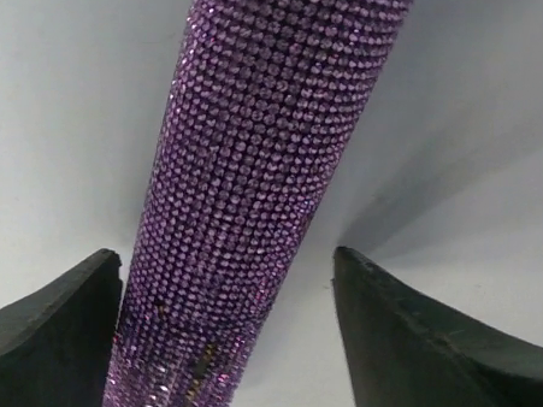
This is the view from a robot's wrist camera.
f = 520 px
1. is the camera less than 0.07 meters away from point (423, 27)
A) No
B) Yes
A)
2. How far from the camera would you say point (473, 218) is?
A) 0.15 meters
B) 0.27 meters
A)
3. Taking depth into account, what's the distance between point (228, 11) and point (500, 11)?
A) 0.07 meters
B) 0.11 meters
A)
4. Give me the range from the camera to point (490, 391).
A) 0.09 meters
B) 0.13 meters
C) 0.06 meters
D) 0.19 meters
C)
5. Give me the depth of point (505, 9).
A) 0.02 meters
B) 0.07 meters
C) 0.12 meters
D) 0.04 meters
C)
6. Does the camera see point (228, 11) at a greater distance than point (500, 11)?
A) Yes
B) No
B)
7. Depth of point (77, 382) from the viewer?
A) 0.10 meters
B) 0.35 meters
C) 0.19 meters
A)
